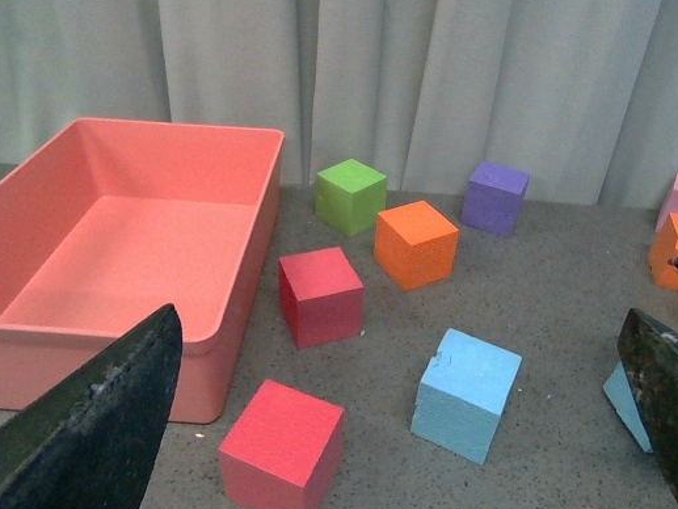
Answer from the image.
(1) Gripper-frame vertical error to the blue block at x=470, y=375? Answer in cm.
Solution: Down: 20.8 cm
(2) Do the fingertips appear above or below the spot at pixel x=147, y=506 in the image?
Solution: Above
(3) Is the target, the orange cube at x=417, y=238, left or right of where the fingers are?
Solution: Right
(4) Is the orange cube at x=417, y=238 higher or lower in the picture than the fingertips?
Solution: Higher
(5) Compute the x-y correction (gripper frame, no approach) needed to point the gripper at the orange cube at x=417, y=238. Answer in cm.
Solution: Right: 5.9 cm, down: 19.7 cm
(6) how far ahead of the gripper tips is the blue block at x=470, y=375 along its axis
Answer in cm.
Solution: 19.0 cm
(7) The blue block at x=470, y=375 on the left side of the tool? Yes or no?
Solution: No
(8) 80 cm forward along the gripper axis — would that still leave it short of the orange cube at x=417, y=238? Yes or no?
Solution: No
